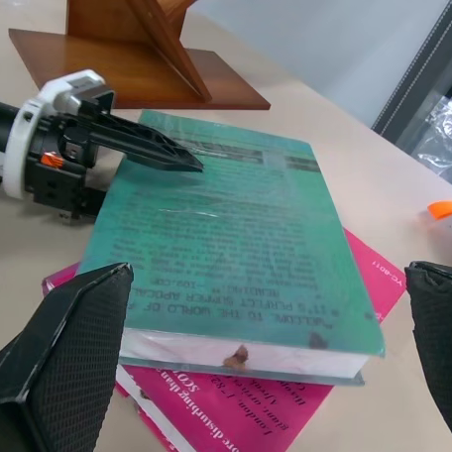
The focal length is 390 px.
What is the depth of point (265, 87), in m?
0.591
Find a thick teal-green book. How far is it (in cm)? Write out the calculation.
Pixel: (235, 260)
Endpoints: (93, 230), (353, 259)
Size in the image = √((353 − 93)² + (259 − 230)²) = 262 px
Real size ≈ 15.9 cm
Depth = focal length × real size ÷ size in the image = 390 × 15.9 ÷ 262 = 23.7 cm
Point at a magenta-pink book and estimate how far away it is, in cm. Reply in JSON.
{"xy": [247, 417], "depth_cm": 19.3}
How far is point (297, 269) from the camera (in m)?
0.230
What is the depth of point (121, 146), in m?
0.240
